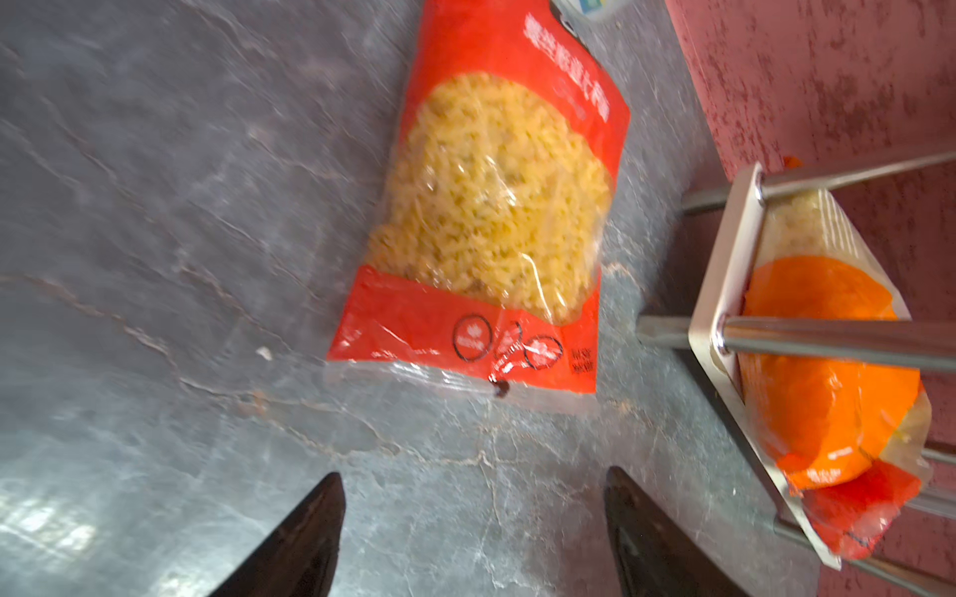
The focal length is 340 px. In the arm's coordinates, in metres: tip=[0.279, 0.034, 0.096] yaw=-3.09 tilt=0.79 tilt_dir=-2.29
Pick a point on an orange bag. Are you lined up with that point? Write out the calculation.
Orange bag: pixel (476, 293)
Spot straight below the gripper: (367, 417)
Gap right in the image ≈ 0.043 m
Gap up in the image ≈ 0.058 m
Image right, in the arm's axes = (cos(yaw), sin(yaw)) = (cos(-3.09), sin(-3.09)) = (-0.999, -0.052)
Image up, in the arm's axes = (-sin(yaw), cos(yaw)) = (0.052, -0.999)
Move = gap right × image right + gap up × image up = 0.043 × (-0.999, -0.052) + 0.058 × (0.052, -0.999) = (-0.040, -0.060) m
Goal = tip + move = (0.279, 0.034) + (-0.040, -0.060) = (0.239, -0.026) m
Distance to move = √((-0.040)² + (-0.060)²) = 0.072 m
Lined up (within 0.02 m)? 0.072 ≥ 0.02, so no
